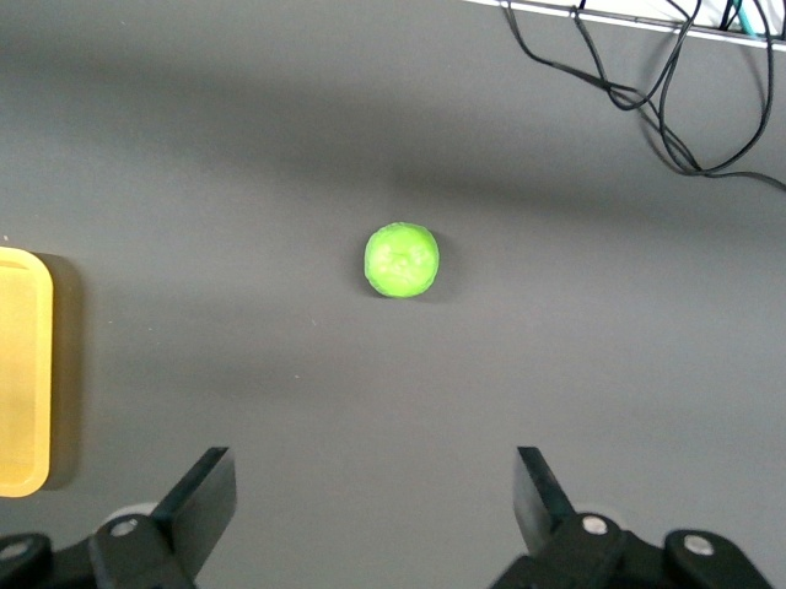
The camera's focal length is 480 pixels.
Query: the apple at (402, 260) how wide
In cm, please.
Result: Maybe 7.0 centimetres.
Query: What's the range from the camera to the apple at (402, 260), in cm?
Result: Around 43.0 centimetres.
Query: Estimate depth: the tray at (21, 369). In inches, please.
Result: Somewhere near 20.0 inches.
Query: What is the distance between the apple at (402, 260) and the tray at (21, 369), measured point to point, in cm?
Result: I get 43.2 centimetres.
